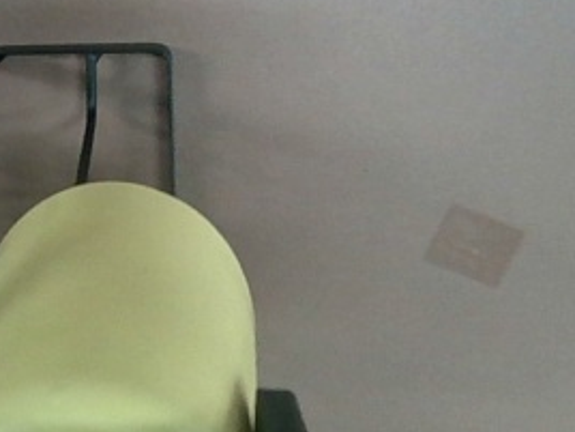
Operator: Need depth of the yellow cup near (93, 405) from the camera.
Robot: 12.6 cm
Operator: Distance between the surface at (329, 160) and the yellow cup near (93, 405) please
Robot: 18.3 cm
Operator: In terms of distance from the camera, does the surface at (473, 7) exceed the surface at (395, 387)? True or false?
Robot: False
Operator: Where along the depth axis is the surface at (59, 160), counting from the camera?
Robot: 28.4 cm
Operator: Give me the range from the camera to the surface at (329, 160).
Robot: 29.7 cm
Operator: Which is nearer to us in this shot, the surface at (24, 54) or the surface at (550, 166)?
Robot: The surface at (24, 54)
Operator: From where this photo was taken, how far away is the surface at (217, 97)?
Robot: 28.4 cm
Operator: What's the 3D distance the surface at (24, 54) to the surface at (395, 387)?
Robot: 18.5 cm
